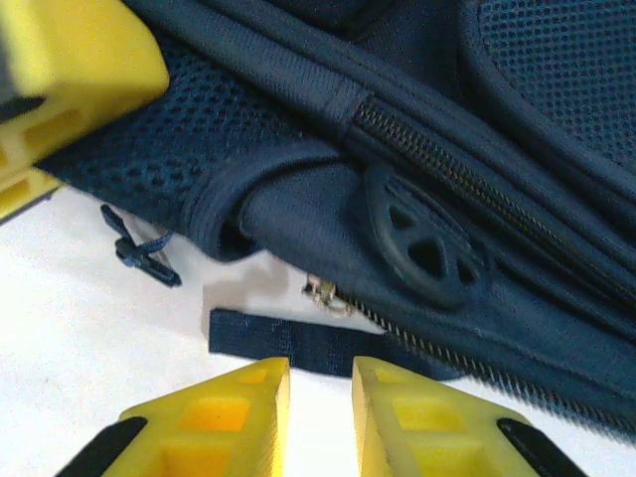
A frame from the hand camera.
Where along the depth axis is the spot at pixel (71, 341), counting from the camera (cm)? 24.2 centimeters or so.
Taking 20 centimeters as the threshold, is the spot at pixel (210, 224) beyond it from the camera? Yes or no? No.
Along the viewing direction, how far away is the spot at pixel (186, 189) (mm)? Depth: 84 millimeters.
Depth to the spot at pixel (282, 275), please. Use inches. Maybe 8.3 inches.
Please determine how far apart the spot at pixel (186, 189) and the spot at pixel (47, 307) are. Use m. ~0.223 meters
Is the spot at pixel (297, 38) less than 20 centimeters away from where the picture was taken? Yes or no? Yes.
